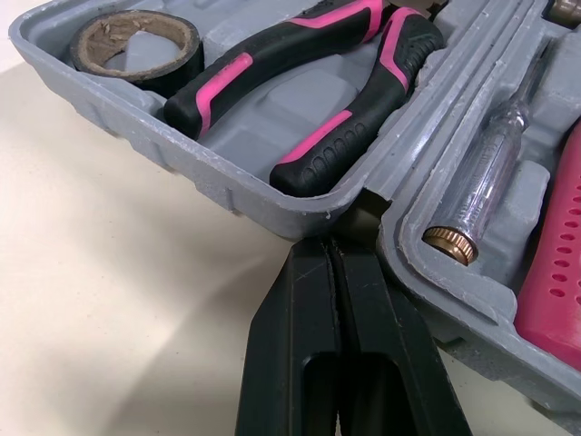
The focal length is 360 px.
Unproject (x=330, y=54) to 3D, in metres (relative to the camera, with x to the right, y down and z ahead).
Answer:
(0.015, -0.059, 0.129)

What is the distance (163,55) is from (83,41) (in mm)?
24

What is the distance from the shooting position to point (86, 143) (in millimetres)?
110

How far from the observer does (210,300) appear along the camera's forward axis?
0.302 feet

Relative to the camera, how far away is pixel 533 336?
2.84 inches

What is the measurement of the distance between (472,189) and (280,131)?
0.189ft

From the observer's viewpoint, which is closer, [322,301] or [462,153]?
[322,301]

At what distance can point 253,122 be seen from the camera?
0.115m

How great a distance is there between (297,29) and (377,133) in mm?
46

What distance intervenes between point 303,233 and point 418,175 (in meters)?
0.031

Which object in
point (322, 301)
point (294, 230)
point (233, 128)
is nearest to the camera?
point (322, 301)

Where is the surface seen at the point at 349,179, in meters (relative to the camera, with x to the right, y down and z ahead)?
(0.014, -0.009, 0.085)

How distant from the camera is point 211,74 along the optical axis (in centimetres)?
10.0

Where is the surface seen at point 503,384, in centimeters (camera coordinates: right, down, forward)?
(5.1, 4.0, 8.4)

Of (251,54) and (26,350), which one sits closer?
(26,350)

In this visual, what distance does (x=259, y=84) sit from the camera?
0.115 metres

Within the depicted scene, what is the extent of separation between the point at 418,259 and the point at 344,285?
0.017 meters

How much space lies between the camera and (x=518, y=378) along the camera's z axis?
70mm

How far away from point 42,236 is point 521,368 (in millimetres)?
118

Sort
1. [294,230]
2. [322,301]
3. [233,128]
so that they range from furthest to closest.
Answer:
[233,128]
[294,230]
[322,301]

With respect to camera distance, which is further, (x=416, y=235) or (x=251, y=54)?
(x=251, y=54)

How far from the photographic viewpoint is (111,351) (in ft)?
0.276

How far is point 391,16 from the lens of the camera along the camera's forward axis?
0.129 metres
